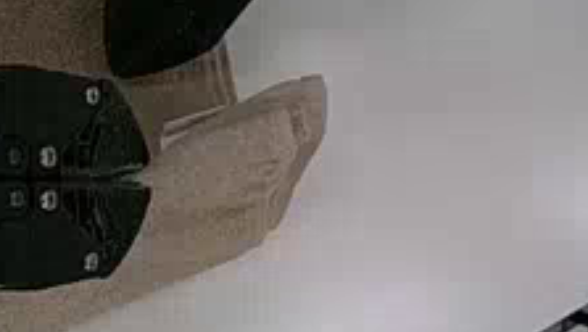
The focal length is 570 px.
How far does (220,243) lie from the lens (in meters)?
0.376

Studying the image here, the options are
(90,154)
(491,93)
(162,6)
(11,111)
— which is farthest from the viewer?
(491,93)

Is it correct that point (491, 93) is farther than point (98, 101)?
Yes

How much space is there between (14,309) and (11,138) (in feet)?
0.696

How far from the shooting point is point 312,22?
1.310ft

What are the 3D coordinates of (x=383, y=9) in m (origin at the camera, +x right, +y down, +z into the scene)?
(0.068, -0.118, 0.427)

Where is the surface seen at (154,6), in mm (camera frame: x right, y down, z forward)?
(-67, -77, 284)

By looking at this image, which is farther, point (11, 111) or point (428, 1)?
point (428, 1)

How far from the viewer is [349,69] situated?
16.55 inches

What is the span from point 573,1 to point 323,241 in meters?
0.347

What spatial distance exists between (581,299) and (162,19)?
1.835 ft

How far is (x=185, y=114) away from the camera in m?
0.358

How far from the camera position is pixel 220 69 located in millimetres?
367

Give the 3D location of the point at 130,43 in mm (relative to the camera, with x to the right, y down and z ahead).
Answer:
(-81, -61, 295)

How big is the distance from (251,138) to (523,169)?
0.312 meters

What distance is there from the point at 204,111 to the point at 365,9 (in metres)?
0.145

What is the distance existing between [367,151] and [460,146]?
0.100m

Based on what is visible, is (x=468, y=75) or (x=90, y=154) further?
(x=468, y=75)

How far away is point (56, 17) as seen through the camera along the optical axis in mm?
313

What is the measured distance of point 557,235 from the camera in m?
0.579

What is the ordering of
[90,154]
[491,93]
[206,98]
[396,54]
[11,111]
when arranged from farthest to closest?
[491,93] > [396,54] > [206,98] > [90,154] > [11,111]

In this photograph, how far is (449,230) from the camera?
497 millimetres

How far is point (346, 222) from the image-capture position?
1.440 feet
